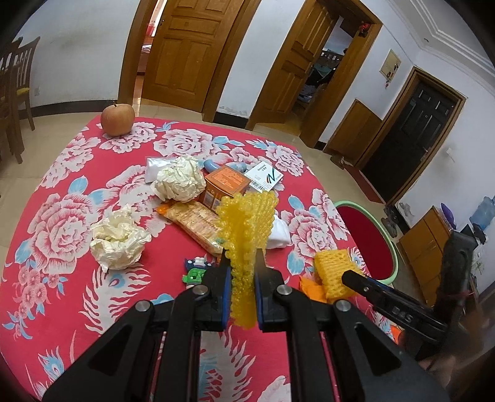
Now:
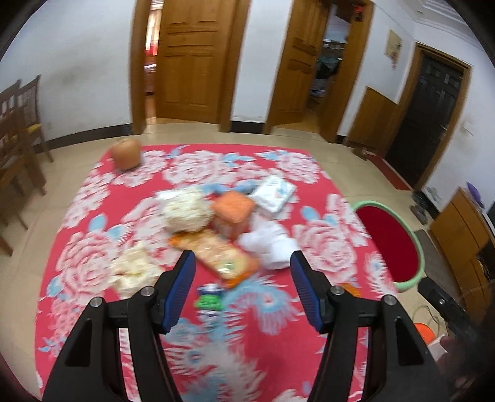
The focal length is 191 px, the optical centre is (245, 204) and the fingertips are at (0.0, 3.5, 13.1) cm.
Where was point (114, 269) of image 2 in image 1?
[96, 232]
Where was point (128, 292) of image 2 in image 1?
[110, 257]
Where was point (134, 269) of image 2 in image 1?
[119, 234]
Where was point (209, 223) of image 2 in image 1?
[199, 195]
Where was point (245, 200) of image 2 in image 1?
[241, 177]
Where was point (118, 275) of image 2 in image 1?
[100, 239]
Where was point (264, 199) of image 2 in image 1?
[255, 182]
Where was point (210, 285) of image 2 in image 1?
[200, 258]
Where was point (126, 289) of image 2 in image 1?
[107, 255]
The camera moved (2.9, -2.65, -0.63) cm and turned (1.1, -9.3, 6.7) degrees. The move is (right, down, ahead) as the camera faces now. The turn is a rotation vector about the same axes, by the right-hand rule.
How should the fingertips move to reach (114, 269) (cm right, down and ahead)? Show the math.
Match in image 1: (96, 232)
Lens distortion: large, but it mostly cancels out here
Corrected for the turn = (96, 232) rotated by (-1.1, 9.3, -6.7) degrees = (144, 247)
Parallax in x = 144 - 114 = 30 px
Pixels from centre = 144 - 245 = -101 px
Depth = (focal length * move right - pixels from centre * move ahead) / parallax = (191 * 2.9 - (-101) * (-0.63)) / 30 = (553.9 - 63.63) / 30 = 490.27 / 30 = 16.3 cm
Right of the camera ~ -14.2 cm
Down from the camera ~ 7.0 cm
Offset = (right, down, depth) - fingertips = (-14.2, 7.0, 16.3) - (0.0, 3.5, 13.1) = (-14.2, 3.5, 3.2) cm
Is that point where the fingertips would close? no
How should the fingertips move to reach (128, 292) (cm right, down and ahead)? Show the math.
Match in image 1: (110, 257)
Lens distortion: too large to triangulate
Depth by eye ~ 14.5 cm
Right of the camera ~ -11.3 cm
Down from the camera ~ 8.5 cm
Offset = (right, down, depth) - fingertips = (-11.3, 8.5, 14.5) - (0.0, 3.5, 13.1) = (-11.3, 5.0, 1.4) cm
Is that point where the fingertips would close? no
